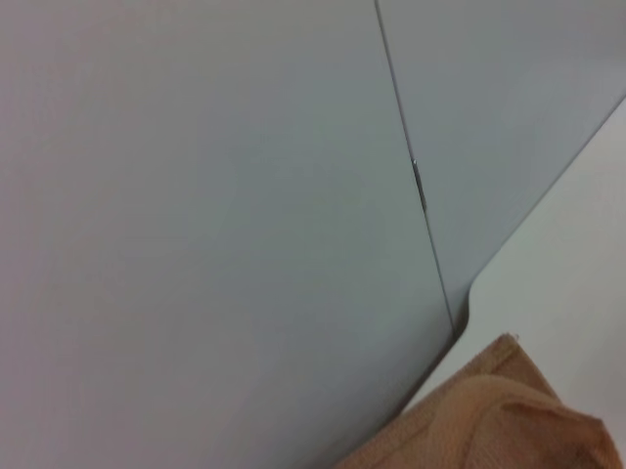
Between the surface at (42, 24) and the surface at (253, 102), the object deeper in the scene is the surface at (253, 102).
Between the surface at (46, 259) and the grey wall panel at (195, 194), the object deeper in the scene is the grey wall panel at (195, 194).
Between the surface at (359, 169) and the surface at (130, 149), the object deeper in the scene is the surface at (359, 169).
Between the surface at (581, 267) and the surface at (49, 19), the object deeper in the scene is the surface at (581, 267).
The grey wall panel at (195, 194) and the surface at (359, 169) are 12 cm apart.
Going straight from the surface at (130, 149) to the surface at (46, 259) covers 6 cm.
